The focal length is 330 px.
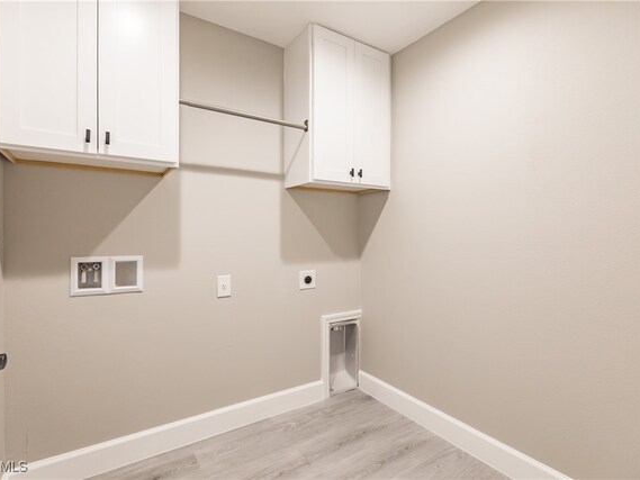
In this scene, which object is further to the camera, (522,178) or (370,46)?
(370,46)

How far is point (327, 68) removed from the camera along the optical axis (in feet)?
6.66

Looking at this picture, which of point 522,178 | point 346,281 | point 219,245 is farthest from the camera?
point 346,281

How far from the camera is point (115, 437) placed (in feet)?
5.52

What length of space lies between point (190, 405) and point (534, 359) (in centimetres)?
185

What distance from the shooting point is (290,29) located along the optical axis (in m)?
2.05

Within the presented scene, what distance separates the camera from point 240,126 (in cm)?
207

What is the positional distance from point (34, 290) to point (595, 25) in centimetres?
274

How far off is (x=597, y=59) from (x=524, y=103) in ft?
0.98

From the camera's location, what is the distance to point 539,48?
63.2 inches

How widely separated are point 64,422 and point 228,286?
1013mm

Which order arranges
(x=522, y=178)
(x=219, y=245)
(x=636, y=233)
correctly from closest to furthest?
(x=636, y=233)
(x=522, y=178)
(x=219, y=245)

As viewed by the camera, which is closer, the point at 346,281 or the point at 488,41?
the point at 488,41

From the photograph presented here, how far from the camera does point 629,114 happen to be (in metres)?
1.34

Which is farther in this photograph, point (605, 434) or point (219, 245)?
point (219, 245)

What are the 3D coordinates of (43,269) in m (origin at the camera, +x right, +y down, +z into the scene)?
(-1.31, 0.14, 1.51)

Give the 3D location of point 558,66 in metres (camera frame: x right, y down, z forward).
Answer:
(1.08, -0.79, 1.54)

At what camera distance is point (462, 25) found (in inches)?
75.5

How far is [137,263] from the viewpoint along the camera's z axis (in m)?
1.74

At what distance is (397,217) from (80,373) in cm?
203

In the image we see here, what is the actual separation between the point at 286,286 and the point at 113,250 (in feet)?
3.46

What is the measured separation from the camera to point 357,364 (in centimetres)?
260

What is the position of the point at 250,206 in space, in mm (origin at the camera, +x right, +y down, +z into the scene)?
(-449, -215, 2093)
